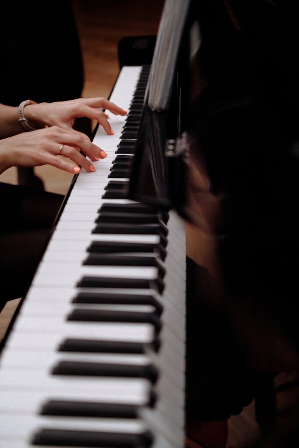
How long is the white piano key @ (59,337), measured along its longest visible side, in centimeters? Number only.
13.8

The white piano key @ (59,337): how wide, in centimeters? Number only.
1.9

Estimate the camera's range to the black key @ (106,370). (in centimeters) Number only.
42.0

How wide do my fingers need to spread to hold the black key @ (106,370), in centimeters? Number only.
1.1

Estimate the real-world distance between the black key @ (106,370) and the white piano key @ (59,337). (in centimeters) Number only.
5.6

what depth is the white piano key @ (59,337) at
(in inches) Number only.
17.3

